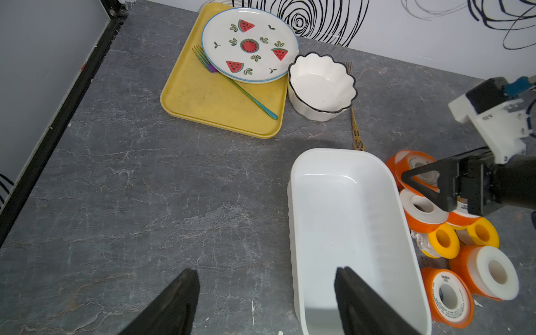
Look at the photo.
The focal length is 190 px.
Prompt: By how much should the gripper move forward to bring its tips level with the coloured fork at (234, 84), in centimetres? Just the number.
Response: 34.7

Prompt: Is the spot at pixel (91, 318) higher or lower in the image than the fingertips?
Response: lower

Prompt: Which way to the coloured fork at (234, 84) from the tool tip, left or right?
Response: left

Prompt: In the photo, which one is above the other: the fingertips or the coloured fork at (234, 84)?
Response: the coloured fork at (234, 84)

